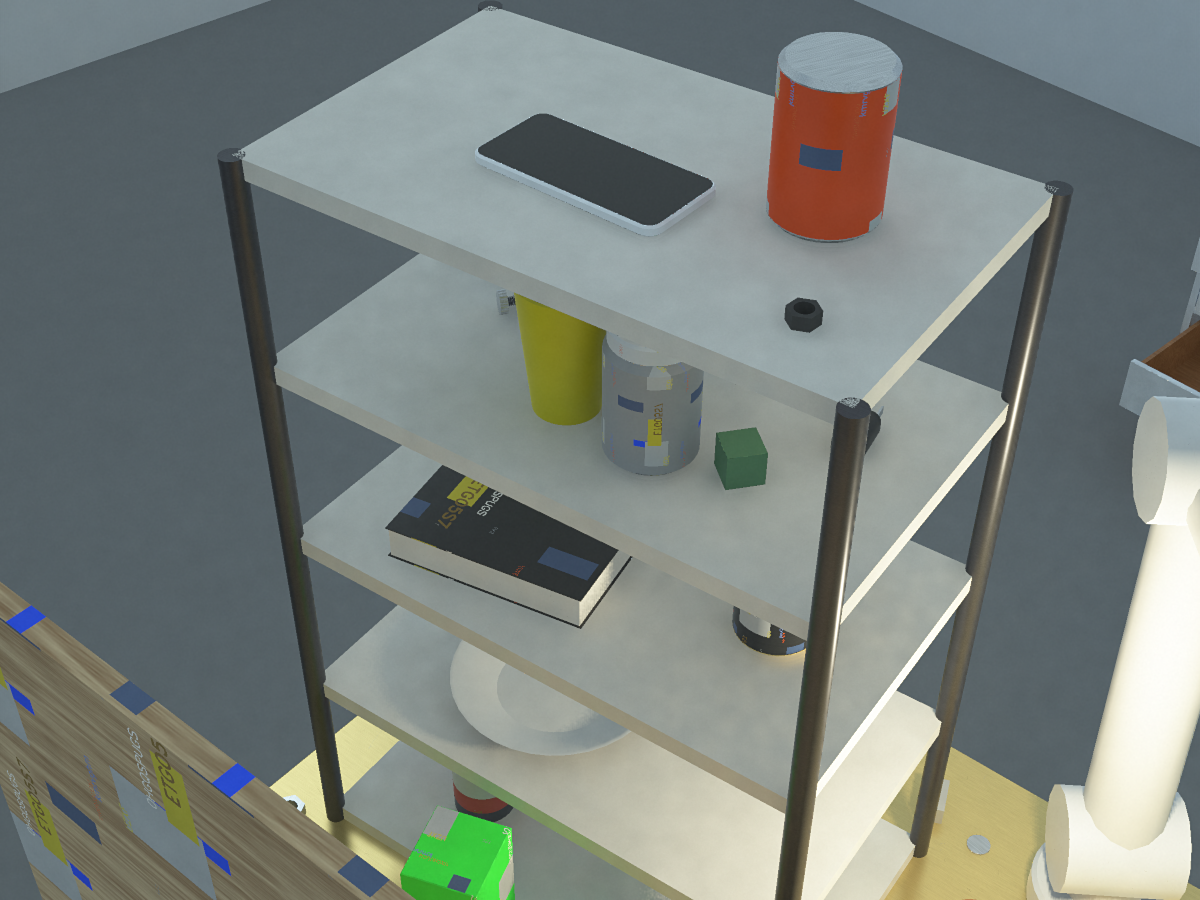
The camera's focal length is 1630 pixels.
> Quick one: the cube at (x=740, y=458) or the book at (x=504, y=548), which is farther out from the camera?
book
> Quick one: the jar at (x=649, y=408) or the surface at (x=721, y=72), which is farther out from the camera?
surface at (x=721, y=72)
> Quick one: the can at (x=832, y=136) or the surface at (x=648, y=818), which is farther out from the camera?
surface at (x=648, y=818)
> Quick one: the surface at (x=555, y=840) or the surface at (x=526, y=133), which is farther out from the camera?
surface at (x=555, y=840)
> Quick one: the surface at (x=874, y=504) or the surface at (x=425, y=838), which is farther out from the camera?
surface at (x=425, y=838)
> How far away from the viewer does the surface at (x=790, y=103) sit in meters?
0.970
